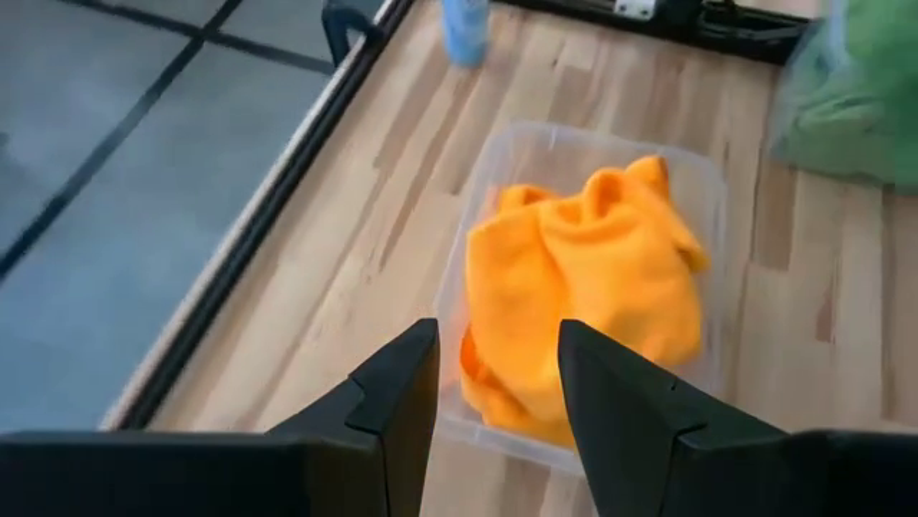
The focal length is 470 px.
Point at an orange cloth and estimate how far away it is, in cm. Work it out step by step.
Location: (588, 257)
Endpoints: (467, 293), (699, 306)
Apparent span = sqrt((699 - 467)**2 + (306 - 293)**2) = 232 px
True span ~ 14.7 cm
Distance from the camera = focal length * true span / apparent span = 470 * 14.7 / 232 = 29.8 cm
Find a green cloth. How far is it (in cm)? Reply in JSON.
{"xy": [846, 101], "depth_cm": 46.1}
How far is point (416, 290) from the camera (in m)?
0.487
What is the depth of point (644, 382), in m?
0.072
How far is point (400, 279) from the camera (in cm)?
49.3
